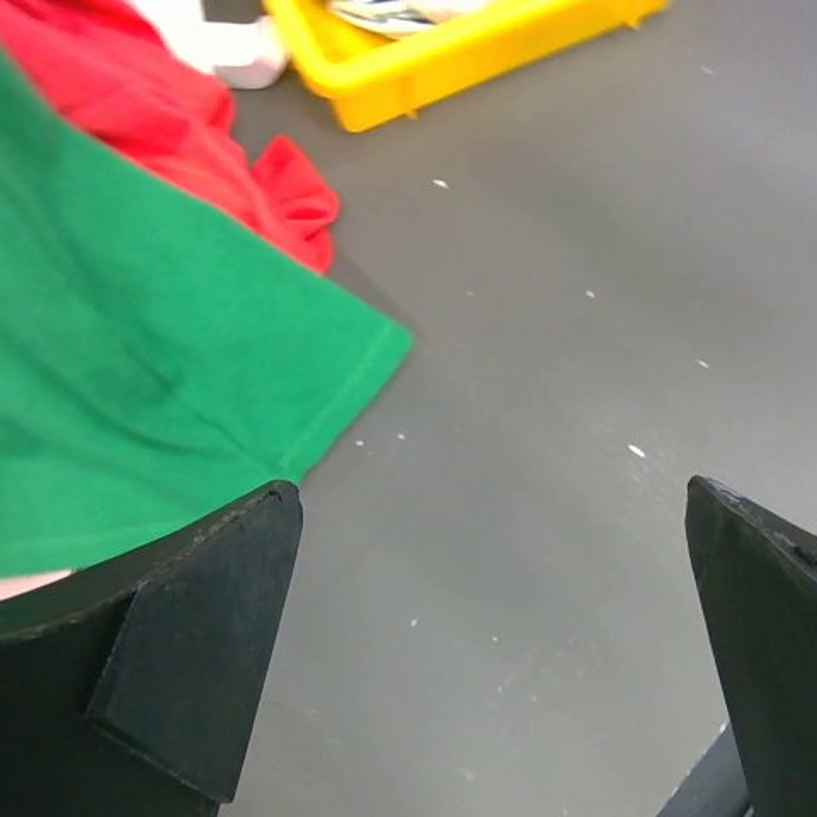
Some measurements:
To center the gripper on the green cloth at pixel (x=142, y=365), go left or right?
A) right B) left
B
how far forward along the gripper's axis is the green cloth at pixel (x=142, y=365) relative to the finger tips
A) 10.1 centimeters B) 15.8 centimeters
A
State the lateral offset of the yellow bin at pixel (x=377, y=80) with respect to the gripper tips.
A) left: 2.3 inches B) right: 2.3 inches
A
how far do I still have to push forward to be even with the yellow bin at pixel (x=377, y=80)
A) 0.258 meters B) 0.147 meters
A
